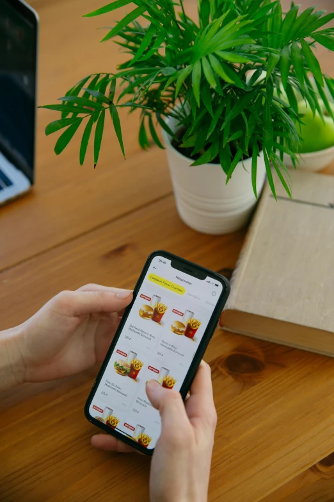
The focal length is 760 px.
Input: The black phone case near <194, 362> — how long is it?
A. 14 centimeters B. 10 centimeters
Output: A.
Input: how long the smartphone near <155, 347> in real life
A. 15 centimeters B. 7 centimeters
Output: A.
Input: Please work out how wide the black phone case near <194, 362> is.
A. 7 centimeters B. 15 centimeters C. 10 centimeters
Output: A.
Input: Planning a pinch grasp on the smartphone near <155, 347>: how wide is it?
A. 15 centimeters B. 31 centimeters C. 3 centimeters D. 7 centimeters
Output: D.
